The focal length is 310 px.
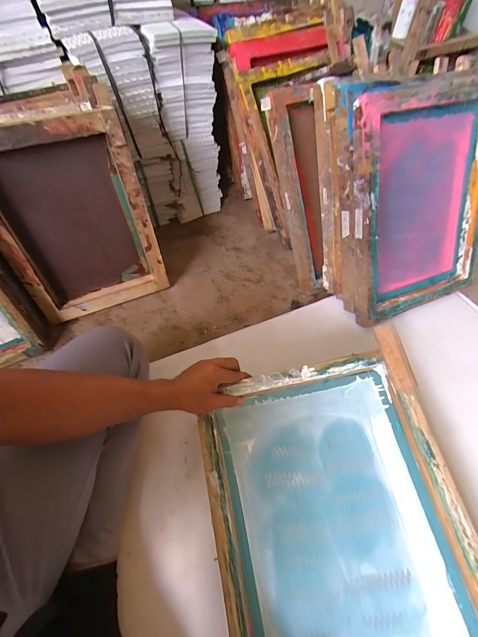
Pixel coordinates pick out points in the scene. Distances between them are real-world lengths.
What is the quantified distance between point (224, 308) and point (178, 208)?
1.298 feet

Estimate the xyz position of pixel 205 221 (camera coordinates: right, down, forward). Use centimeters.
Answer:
(-11.0, -31.6, 102.1)

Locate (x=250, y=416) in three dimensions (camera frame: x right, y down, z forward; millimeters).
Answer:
(22, 178, 547)

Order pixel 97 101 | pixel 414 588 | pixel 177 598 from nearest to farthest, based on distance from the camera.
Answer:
pixel 414 588 → pixel 177 598 → pixel 97 101

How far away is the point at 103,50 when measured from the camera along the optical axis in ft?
2.143

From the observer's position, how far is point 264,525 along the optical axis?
1.527 ft

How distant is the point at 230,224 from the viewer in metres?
1.021

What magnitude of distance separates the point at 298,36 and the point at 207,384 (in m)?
0.878

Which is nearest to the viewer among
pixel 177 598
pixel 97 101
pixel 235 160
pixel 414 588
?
pixel 414 588

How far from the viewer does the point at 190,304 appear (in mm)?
835

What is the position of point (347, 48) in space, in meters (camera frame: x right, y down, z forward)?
(0.283, -0.702, 0.821)

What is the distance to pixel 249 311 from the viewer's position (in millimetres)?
825

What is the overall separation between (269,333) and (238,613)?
509 millimetres

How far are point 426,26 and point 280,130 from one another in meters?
0.970

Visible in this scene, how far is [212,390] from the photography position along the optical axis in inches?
20.29

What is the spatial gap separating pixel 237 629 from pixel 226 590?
0.142 feet

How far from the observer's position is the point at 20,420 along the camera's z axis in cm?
37.7

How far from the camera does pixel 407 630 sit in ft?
1.272

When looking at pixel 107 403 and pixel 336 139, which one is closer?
pixel 107 403

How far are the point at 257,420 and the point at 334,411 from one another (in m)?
0.135

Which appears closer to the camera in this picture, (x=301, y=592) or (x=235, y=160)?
(x=301, y=592)

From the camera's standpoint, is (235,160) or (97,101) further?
(235,160)

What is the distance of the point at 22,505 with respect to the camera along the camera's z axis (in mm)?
418
